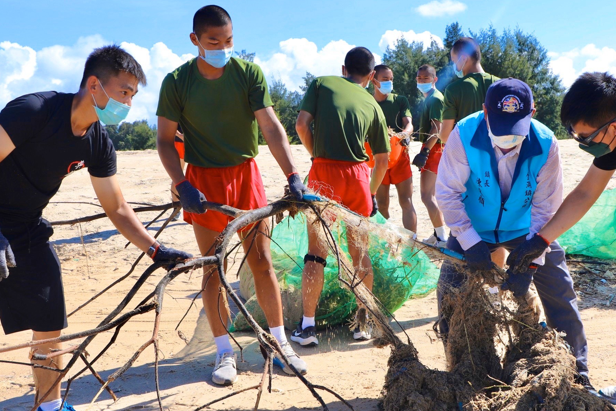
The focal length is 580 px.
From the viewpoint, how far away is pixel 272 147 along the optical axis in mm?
3474

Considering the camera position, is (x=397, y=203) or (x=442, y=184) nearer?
(x=442, y=184)

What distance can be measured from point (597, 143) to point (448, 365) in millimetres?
1372

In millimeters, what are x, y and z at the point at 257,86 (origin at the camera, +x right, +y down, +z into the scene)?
(-290, -694, 3436)

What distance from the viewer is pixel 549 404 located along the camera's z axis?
100 inches

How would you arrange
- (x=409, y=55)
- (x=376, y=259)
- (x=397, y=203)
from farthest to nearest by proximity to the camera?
(x=409, y=55) → (x=397, y=203) → (x=376, y=259)

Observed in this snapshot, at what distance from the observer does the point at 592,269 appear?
5.17m

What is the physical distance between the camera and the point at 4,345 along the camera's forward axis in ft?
13.5

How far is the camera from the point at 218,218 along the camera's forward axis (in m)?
3.42

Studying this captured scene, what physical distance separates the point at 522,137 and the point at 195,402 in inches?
86.3

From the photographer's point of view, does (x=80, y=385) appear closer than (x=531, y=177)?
No

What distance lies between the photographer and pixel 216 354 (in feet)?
12.2

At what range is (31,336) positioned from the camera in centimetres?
411

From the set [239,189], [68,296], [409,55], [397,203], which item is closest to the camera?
[239,189]

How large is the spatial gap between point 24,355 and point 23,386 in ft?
1.77

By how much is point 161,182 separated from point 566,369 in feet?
25.9

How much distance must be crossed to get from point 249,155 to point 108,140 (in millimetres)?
871

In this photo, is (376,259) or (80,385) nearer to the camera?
(80,385)

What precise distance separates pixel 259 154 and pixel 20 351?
28.8 ft

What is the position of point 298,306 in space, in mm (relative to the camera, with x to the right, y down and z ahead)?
(-67, 755, 4328)

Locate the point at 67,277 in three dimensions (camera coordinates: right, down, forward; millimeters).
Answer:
(-2435, 735, 5980)

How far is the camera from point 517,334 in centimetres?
296

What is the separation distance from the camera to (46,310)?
109 inches
